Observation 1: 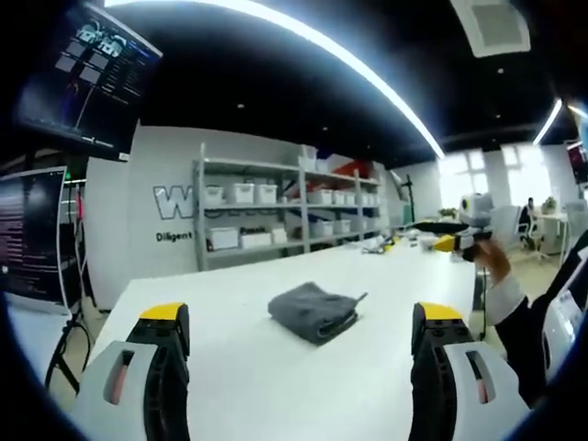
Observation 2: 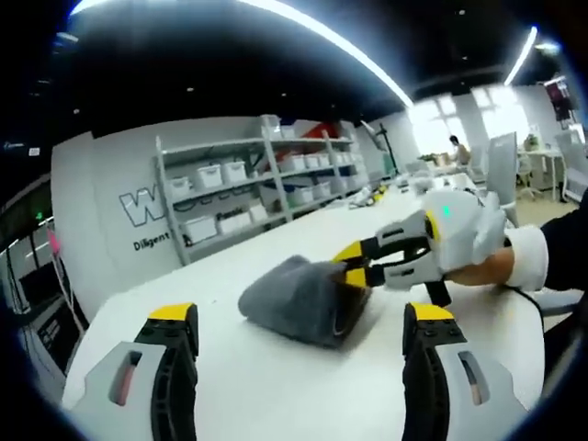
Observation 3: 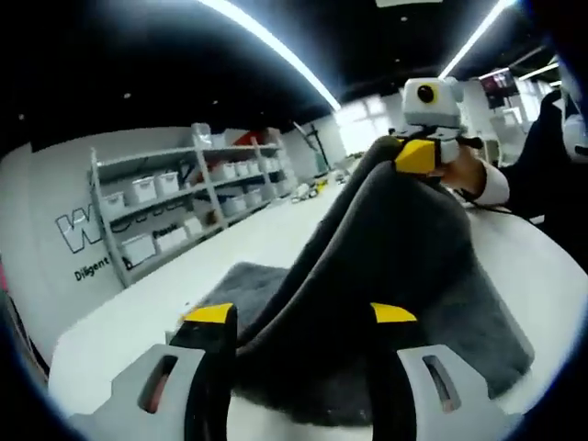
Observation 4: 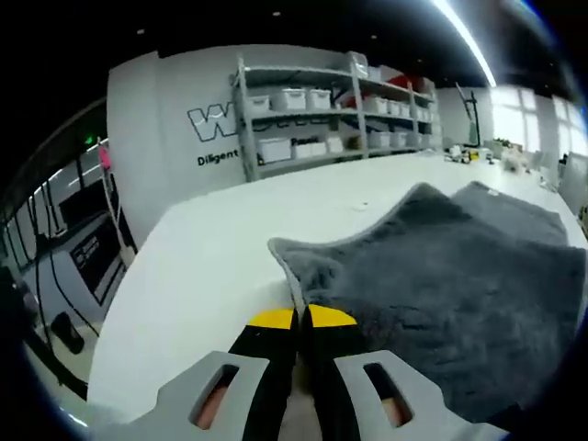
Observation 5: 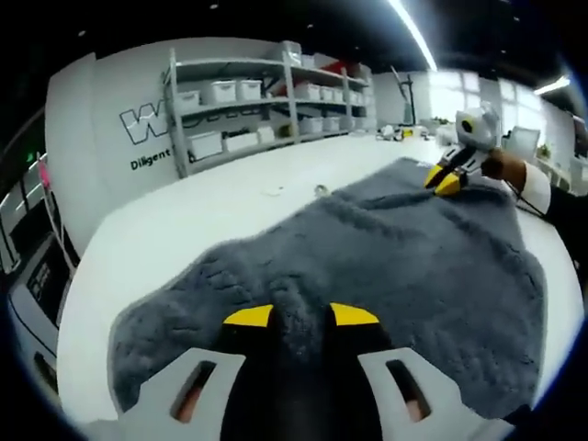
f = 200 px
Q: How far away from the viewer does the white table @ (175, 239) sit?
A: 0.26 metres
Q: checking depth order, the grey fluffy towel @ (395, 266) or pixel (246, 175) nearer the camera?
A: The grey fluffy towel @ (395, 266)
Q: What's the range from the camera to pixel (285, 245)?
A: 0.21 metres
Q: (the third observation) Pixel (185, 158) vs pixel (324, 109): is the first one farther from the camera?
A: No
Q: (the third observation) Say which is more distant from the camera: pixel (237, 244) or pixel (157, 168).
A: Pixel (157, 168)
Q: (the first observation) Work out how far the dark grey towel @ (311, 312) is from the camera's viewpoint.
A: 0.40 metres
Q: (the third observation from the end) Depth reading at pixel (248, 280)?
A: 0.26 metres
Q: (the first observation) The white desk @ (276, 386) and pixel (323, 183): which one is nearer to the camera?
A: The white desk @ (276, 386)
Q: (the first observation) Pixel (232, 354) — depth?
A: 0.31 metres
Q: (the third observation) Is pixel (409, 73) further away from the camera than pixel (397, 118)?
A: No
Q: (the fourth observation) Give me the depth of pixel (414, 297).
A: 0.13 metres
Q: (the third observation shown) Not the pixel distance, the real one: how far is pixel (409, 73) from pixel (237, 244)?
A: 6.12 metres
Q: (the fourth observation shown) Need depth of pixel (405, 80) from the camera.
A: 3.28 metres
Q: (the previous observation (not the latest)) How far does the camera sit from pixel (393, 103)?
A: 2.48 metres
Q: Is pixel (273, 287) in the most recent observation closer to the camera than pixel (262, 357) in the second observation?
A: Yes
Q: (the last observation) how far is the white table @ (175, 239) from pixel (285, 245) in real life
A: 0.19 metres
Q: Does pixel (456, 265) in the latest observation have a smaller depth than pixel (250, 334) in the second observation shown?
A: Yes
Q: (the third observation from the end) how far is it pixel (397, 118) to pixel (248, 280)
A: 6.32 metres
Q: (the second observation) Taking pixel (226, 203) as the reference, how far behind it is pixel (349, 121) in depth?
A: 2.46 metres
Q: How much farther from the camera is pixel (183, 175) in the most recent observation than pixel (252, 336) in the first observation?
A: 1.61 metres
